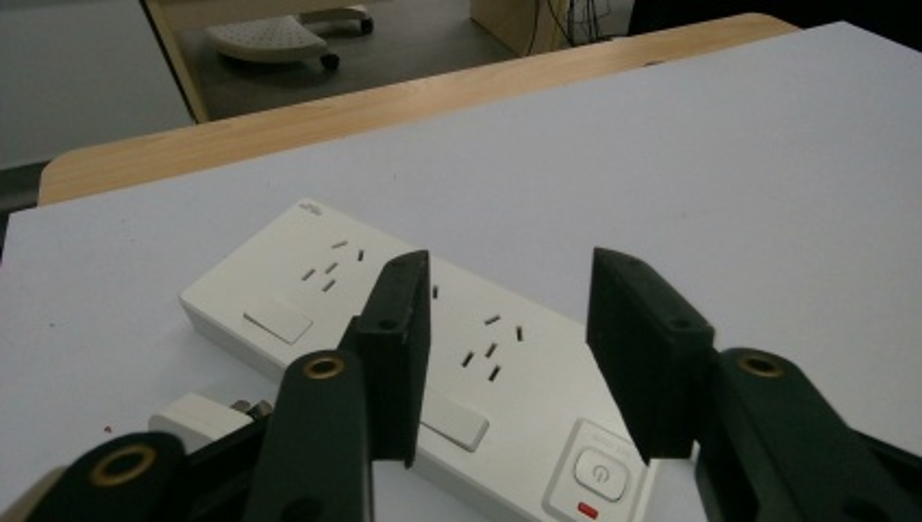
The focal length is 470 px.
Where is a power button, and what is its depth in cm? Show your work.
Position in the image: (601, 473)
Edge pixels: (577, 459), (625, 488)
Size in pixels = √((625 − 577)² + (488 − 459)²) = 56 px
True size ≈ 1.9 cm
Distance = focal length × true size ÷ size in pixels = 470 × 1.9 ÷ 56 = 15.9 cm
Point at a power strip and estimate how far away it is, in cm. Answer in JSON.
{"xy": [527, 449], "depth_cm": 17.5}
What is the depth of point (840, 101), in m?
0.416
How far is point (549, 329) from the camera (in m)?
0.212
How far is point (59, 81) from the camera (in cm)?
108.1
